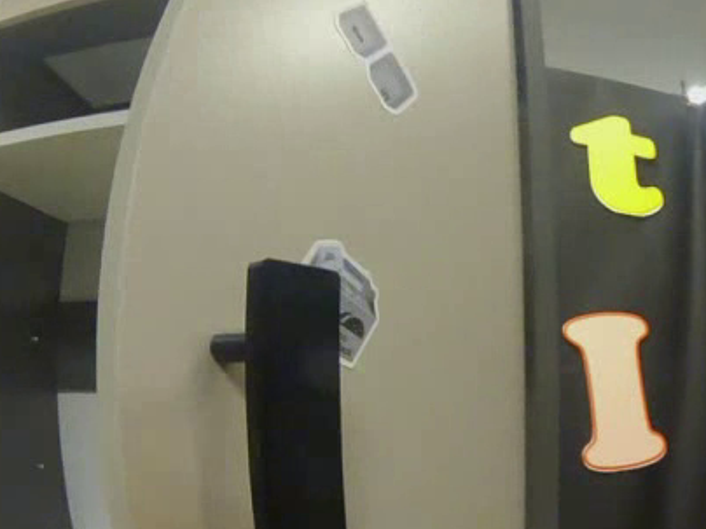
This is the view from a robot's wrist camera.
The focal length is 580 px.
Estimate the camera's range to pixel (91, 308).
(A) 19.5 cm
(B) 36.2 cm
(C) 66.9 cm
(C) 66.9 cm
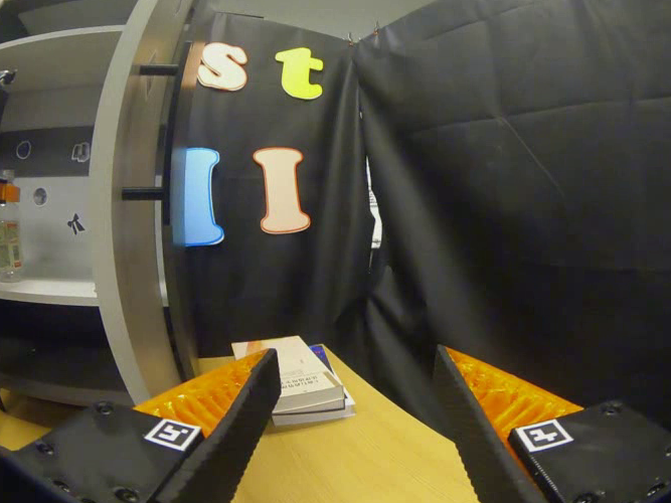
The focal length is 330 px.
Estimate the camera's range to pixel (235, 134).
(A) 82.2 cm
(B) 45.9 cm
(A) 82.2 cm
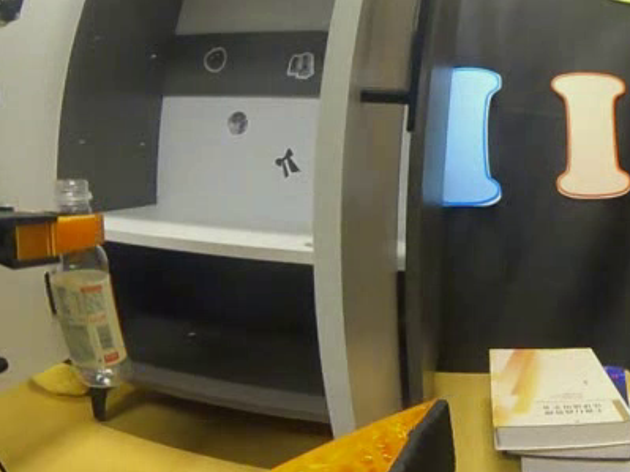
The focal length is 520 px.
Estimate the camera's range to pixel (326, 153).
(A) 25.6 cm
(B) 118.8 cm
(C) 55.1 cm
(A) 25.6 cm
